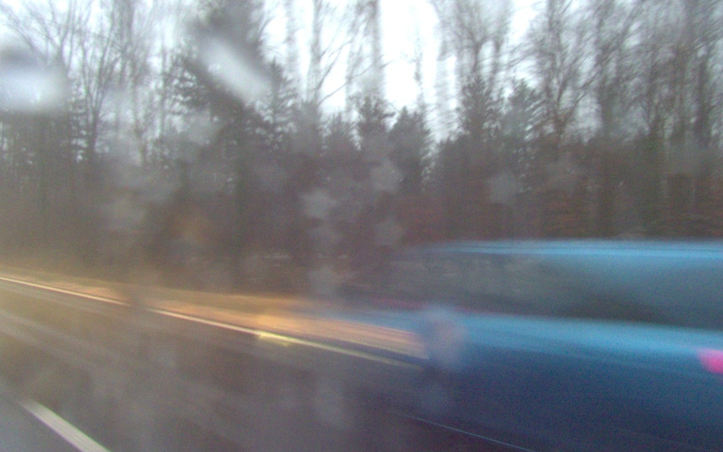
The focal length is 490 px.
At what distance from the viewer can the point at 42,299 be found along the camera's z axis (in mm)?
11602

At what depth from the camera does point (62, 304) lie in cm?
1064

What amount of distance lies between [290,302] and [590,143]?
31.8 feet

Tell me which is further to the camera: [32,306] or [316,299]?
[316,299]

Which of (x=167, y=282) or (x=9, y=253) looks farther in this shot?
(x=9, y=253)

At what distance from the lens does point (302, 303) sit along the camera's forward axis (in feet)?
51.6

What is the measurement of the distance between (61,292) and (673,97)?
55.5ft

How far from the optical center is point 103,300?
441 inches

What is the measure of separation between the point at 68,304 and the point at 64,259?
2803cm

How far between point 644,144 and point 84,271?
2938 centimetres

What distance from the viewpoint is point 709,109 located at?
27770 millimetres

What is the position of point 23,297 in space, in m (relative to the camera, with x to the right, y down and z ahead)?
(-7.93, 1.62, 11.51)

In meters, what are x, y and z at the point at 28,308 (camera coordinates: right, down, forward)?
(-6.81, 1.63, 10.04)

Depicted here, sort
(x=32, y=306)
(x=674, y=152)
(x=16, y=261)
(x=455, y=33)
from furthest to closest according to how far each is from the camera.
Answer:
(x=16, y=261) > (x=674, y=152) > (x=32, y=306) > (x=455, y=33)

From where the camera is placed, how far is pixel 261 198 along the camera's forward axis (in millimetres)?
20006

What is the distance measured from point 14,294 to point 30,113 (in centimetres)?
5085

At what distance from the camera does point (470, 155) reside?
1977 cm

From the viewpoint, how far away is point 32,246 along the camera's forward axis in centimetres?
3928

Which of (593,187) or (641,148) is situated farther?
(641,148)

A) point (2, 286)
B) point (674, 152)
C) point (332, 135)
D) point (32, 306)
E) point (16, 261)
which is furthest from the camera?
point (16, 261)

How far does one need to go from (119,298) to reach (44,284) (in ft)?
18.9

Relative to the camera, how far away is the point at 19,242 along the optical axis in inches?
1526

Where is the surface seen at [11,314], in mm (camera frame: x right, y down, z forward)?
(-6480, 1592, 9084)
